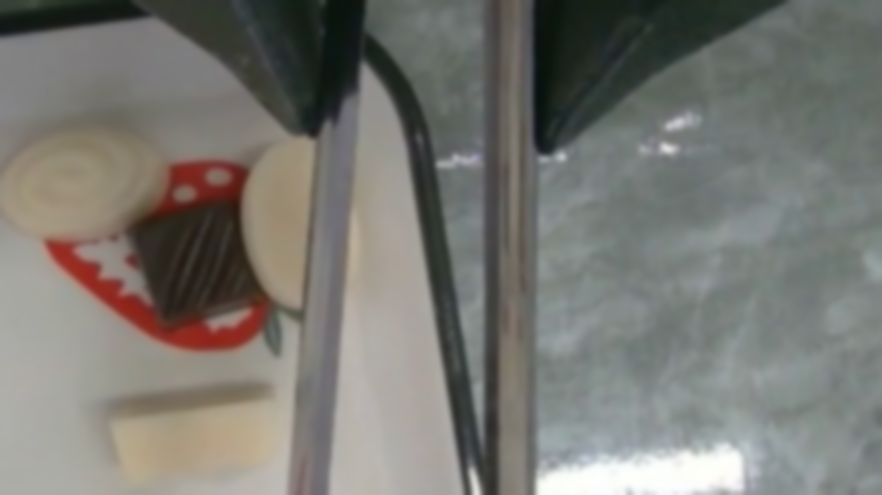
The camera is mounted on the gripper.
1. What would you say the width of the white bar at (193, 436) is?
1.6 cm.
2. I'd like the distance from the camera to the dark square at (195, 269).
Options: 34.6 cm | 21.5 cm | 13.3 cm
21.5 cm
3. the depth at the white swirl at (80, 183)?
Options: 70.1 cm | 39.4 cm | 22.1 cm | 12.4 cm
22.1 cm
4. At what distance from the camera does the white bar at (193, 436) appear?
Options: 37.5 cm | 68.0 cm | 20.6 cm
20.6 cm
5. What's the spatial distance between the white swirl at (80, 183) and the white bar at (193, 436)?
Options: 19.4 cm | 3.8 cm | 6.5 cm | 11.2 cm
6.5 cm
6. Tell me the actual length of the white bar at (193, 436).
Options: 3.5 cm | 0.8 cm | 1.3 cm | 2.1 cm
3.5 cm
